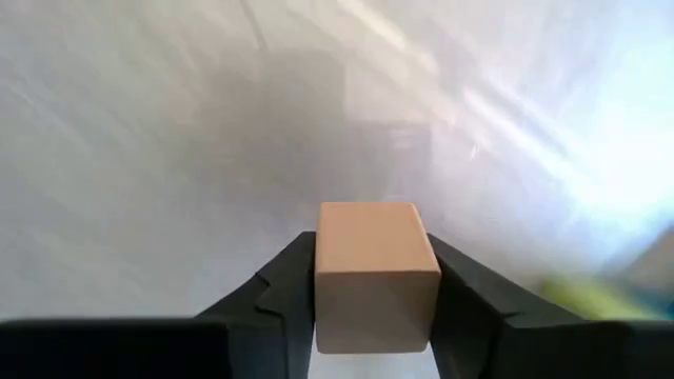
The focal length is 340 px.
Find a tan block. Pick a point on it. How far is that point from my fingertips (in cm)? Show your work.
Where the fingertips would meet: pixel (369, 249), depth: about 10.9 cm
Tan block: pixel (377, 270), depth: about 7.9 cm
Ahead = object depth - fingertip depth = 7.9 - 10.9 = -3.0 cm
Right of the fingertips: about -0.1 cm
Down from the fingertips: about 0.0 cm
Total distance = sqrt(ahead^2 + right^2 + down^2) = sqrt((-3.0)^2 + (-0.1)^2 + 0.0^2) = 3.0 cm
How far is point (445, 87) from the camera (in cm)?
13.6
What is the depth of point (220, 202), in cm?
14.4
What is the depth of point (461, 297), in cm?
7.3
